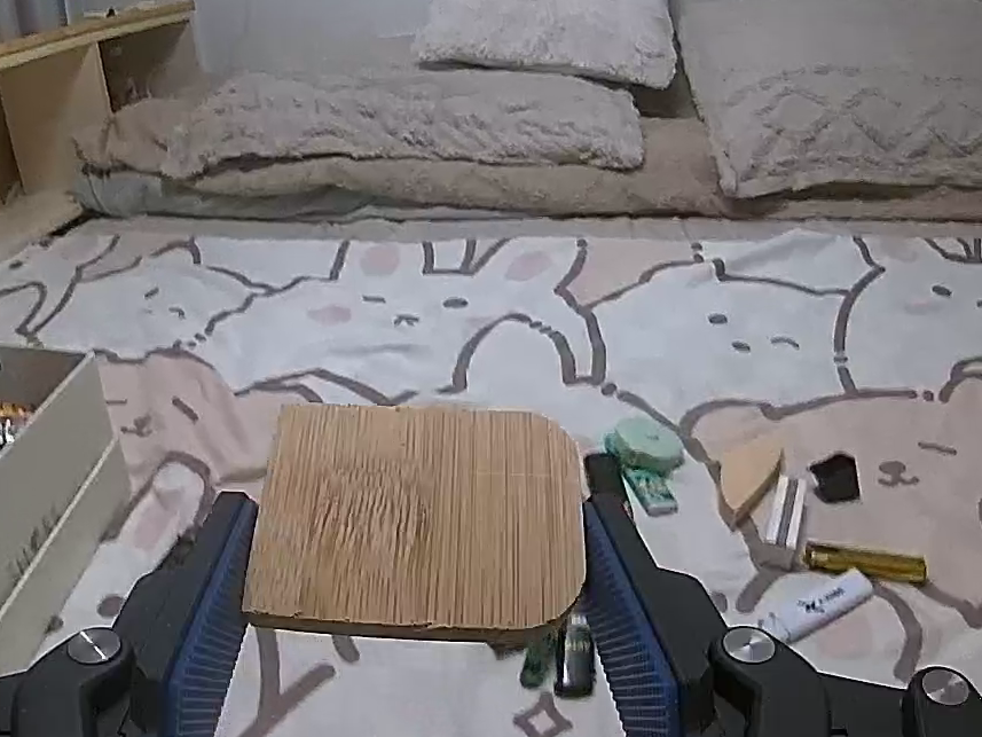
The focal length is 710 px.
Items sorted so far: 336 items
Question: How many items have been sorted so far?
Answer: So far, 336 items have been sorted.

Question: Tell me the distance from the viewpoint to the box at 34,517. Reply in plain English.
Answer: In this image, the depth of the box at 34,517 is roughly 36.9 centimetres.

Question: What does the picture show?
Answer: A gripper holds a wooden board above a bed with a cartoon-animal sheet, with small items scattered on the right and pillows at the back.

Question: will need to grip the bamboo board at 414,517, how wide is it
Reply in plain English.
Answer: The real width of the bamboo board at 414,517 is roughly 5.3 centimetres.

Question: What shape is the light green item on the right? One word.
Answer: Round

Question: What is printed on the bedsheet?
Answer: Outlined cartoon animals

